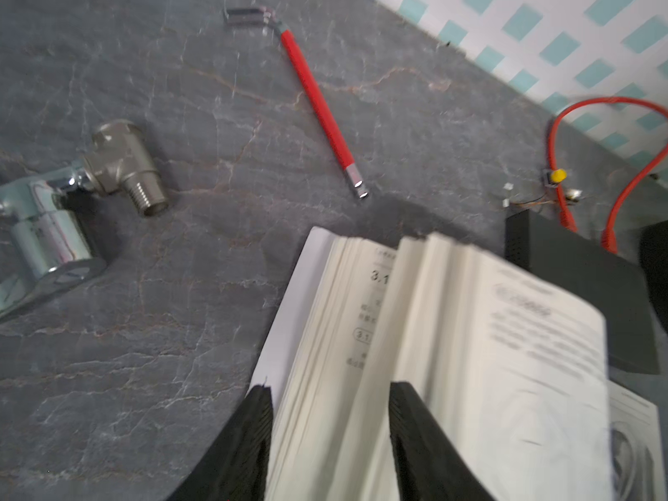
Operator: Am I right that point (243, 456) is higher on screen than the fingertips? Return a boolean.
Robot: False
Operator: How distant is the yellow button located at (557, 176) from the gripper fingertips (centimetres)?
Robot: 35.3
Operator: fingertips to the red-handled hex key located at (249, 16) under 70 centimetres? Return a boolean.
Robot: True
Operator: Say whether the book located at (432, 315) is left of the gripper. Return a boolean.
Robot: False
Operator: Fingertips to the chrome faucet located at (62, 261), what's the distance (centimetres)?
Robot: 14.4
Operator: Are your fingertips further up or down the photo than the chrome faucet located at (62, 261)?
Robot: Down
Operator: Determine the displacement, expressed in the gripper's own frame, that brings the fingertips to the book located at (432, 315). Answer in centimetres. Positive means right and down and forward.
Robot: (6.2, 2.2, 6.7)
